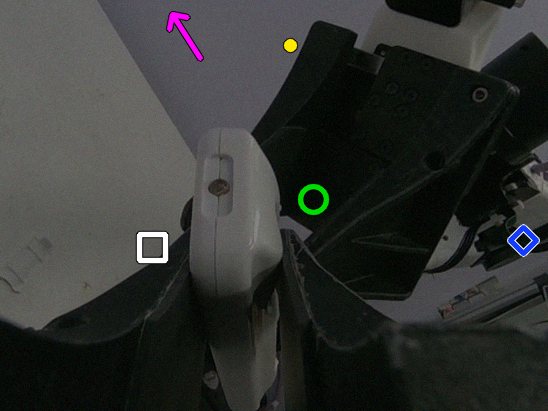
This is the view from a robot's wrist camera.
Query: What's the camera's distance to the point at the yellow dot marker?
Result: 77.6 cm
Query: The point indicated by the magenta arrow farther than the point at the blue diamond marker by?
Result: 28.6 cm
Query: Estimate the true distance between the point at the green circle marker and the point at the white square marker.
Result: 35.3 cm
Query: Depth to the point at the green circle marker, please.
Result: 23.9 cm
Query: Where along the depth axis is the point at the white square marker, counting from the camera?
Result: 54.7 cm
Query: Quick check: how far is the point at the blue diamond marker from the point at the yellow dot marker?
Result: 47.8 cm
